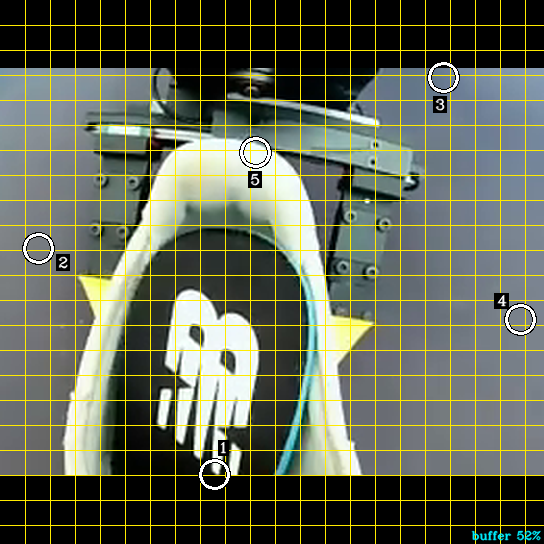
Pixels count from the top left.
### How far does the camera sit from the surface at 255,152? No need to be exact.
12 centimetres

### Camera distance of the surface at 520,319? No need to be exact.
26 centimetres

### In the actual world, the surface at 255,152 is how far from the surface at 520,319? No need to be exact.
22 centimetres

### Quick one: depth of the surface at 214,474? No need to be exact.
10 centimetres

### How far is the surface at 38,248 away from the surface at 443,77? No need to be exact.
37 centimetres

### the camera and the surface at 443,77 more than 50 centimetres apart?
no

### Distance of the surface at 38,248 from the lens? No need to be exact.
23 centimetres

